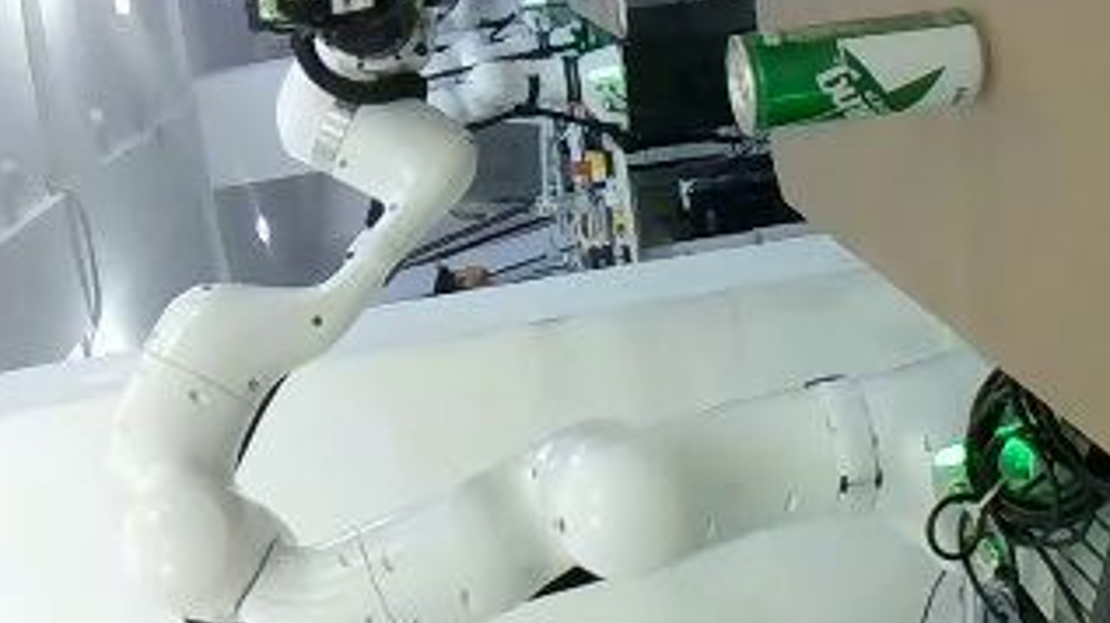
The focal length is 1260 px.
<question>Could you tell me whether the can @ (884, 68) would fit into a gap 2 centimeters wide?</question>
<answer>no</answer>
